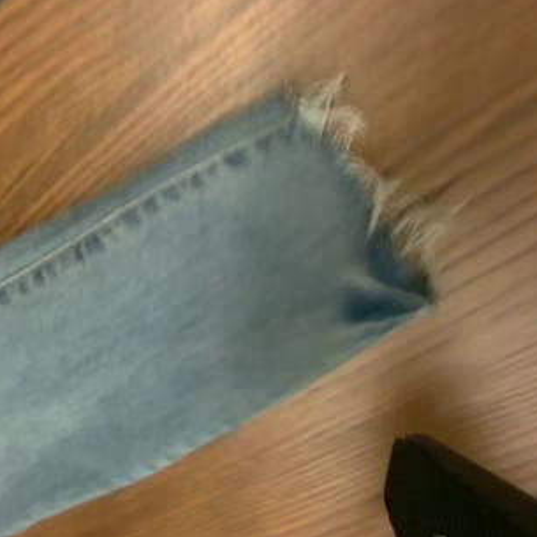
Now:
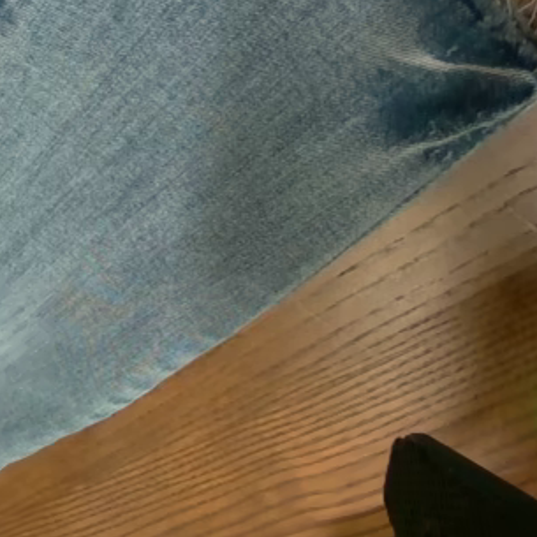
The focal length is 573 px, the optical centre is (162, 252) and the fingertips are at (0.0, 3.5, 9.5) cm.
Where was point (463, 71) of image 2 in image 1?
[388, 291]
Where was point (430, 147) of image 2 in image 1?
[369, 327]
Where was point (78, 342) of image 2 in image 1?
[127, 424]
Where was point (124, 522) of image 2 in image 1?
out of view
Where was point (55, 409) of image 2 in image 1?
[97, 473]
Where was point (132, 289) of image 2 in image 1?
[176, 390]
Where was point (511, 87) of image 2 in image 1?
[410, 303]
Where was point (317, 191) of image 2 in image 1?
[305, 343]
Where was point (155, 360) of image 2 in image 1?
[185, 439]
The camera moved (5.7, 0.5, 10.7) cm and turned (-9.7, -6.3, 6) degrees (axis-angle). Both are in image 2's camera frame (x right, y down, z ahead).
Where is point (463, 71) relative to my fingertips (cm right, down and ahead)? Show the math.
In image 1: (388, 291)
Lens distortion: small
Corrected for the turn = (388, 291) rotated by (9.7, 6.3, -6) degrees = (464, 165)
Parallax in y = 165 - 71 = 94 px
Pixels from centre = 165 - 252 = -87 px
Depth = (focal length · move down - pixels from centre · move ahead) / parallax = (573 · 0.5 - (-87) · 10.7) / 94 = (286.5 - (-930.9)) / 94 = 1217.4 / 94 = 13.0 cm
Right of the camera = (x - centre x) · depth / focal length = (463 - 162) · 13.0 / 573 = 6.8 cm
Down from the camera = (y - centre y) · depth / focal length = (71 - 252) · 13.0 / 573 = -4.1 cm
Offset = (right, down, depth) - fingertips = (6.8, -4.1, 13.0) - (0.0, 3.5, 9.5) = (6.8, -7.6, 3.5) cm
Between the fingers? no
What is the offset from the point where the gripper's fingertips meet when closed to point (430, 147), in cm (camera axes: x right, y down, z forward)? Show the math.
In image 1: (369, 327)
Lens distortion: small
Corrected for the turn = (369, 327) rotated by (9.7, 6.3, -6) degrees = (444, 205)
Parallax in y = 205 - 147 = 58 px
Pixels from centre = 205 - 252 = -47 px
Depth = (focal length · move down - pixels from centre · move ahead) / parallax = (573 · 0.5 - (-47) · 10.7) / 58 = (286.5 - (-502.9)) / 58 = 789.4 / 58 = 13.6 cm
Right of the camera = (x - centre x) · depth / focal length = (430 - 162) · 13.6 / 573 = 6.4 cm
Down from the camera = (y - centre y) · depth / focal length = (147 - 252) · 13.6 / 573 = -2.5 cm
Offset = (right, down, depth) - fingertips = (6.4, -2.5, 13.6) - (0.0, 3.5, 9.5) = (6.4, -6.0, 4.1) cm
Between the fingers? no
